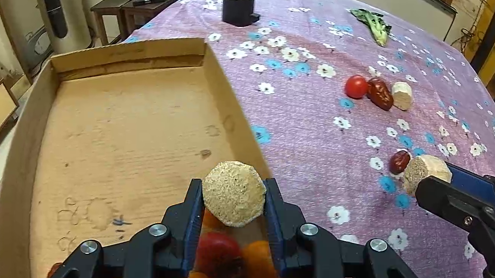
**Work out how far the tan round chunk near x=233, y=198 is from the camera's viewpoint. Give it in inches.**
Close to 4.2 in.

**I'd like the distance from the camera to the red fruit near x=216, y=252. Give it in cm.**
I'd estimate 12.5 cm.

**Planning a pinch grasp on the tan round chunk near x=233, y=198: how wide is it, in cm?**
Something like 2.9 cm.

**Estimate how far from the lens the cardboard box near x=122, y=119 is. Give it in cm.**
Roughly 21.6 cm.

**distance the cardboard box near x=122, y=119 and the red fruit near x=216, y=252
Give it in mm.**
Roughly 158 mm.

